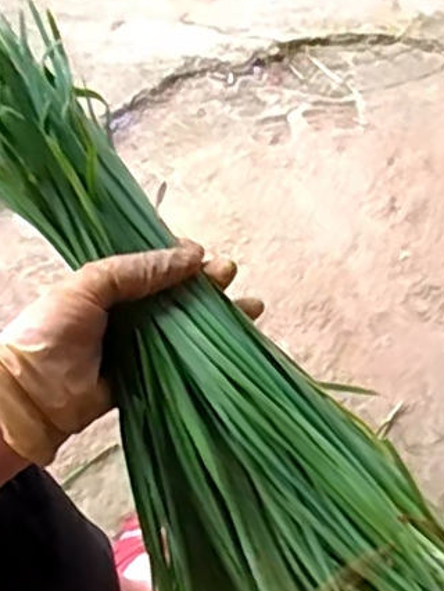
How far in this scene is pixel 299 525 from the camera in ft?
1.20

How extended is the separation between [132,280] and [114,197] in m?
0.05

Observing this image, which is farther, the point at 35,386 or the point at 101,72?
the point at 101,72

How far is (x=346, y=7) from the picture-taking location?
1.51m

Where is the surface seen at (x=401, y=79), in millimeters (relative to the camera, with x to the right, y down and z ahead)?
(280, -336, 1339)

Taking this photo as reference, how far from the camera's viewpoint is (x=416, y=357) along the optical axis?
96.1 centimetres

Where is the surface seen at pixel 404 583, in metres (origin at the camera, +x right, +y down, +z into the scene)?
(0.080, 0.127, 0.356)

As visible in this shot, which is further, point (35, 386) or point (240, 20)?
point (240, 20)

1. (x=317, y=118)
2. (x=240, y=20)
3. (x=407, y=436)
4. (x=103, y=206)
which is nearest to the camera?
(x=103, y=206)

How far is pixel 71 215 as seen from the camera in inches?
15.67

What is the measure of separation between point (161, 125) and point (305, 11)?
1.376 feet

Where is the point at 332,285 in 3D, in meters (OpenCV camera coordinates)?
(0.136, -0.012, 1.029)

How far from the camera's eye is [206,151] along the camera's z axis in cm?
120.9

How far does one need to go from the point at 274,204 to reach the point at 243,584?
796 mm

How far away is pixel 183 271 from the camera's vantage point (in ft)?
1.30

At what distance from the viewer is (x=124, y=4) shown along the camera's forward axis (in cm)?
151.2

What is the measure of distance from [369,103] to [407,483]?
0.99m

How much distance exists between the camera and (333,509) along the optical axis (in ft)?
1.19

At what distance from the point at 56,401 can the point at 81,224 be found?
0.09m

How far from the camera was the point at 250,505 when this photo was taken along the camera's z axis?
373 millimetres

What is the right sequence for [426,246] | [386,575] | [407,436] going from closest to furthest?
[386,575]
[407,436]
[426,246]

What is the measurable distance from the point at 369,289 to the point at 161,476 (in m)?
0.67

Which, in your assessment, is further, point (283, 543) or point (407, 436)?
point (407, 436)
